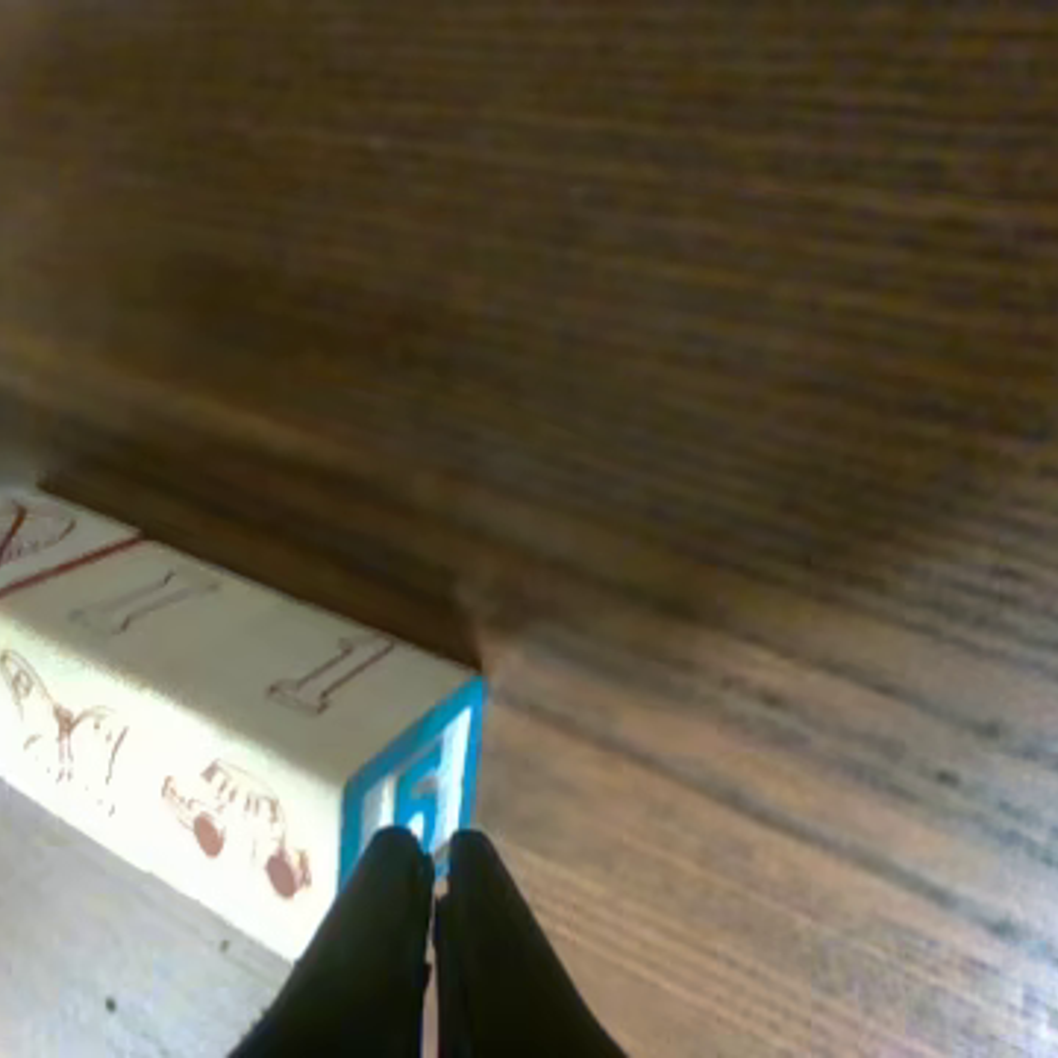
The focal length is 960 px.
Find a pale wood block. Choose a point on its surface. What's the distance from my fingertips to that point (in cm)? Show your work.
Where the fingertips would meet: at (424, 875), depth ≈ 9.5 cm
Pale wood block: at (216, 721), depth ≈ 10.8 cm
Ahead = object depth - fingertip depth = 10.8 - 9.5 = 1.3 cm
Right of the fingertips ≈ -2.4 cm
Down from the fingertips ≈ -1.3 cm
Distance = √(ahead² + right² + down²) = √(1.3² + (-2.4)² + (-1.3)²) = 3.0 cm
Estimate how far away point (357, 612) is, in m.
0.133
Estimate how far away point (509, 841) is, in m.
0.129
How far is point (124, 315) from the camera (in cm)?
14.2
